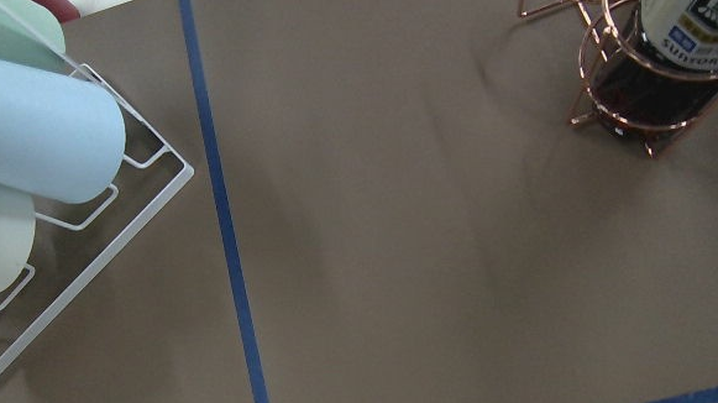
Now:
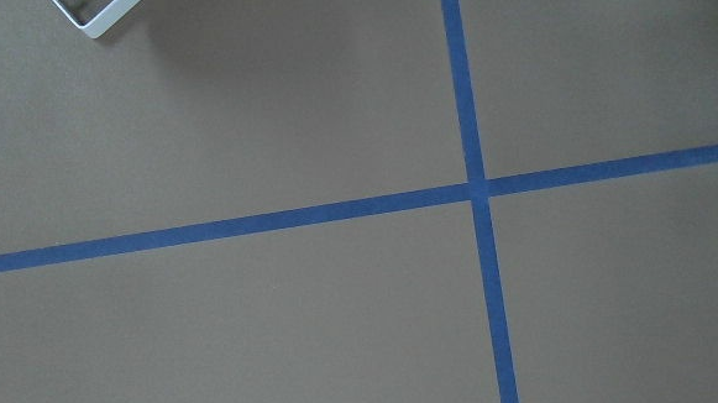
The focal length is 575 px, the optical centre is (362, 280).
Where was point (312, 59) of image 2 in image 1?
[144, 390]
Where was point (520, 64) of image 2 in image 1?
[306, 382]
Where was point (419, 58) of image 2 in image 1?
[226, 383]
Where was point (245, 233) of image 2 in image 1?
out of view
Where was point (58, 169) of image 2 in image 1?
out of view
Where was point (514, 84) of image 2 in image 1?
[302, 399]
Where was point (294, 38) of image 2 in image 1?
[131, 374]
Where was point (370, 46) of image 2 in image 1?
[187, 376]
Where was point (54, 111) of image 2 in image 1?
out of view
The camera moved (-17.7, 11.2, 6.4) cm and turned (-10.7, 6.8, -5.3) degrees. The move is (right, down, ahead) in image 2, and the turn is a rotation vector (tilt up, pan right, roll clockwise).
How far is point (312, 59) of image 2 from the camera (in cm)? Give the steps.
Match in image 1: (144, 390)
Lens distortion: small
With the camera's turn undone = (144, 390) rotated by (10.7, -6.8, 5.3) degrees = (61, 260)
Shift in x = 61 - 312 = -251 px
Pixels from centre = 61 - 362 = -301 px
Depth = (focal length · move right - pixels from centre · move ahead) / shift = (575 · (-17.7) - (-301) · 6.4) / (-251) = (-10177.5 - (-1926.4)) / (-251) = -8251.1 / (-251) = 32.9 cm
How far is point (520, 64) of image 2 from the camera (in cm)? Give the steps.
Match in image 1: (306, 382)
Lens distortion: small
With the camera's turn undone = (306, 382) rotated by (10.7, -6.8, 5.3) degrees = (233, 266)
Shift in x = 233 - 520 = -287 px
Pixels from centre = 233 - 362 = -129 px
Depth = (focal length · move right - pixels from centre · move ahead) / shift = (575 · (-17.7) - (-129) · 6.4) / (-287) = (-10177.5 - (-825.6)) / (-287) = -9351.9 / (-287) = 32.6 cm
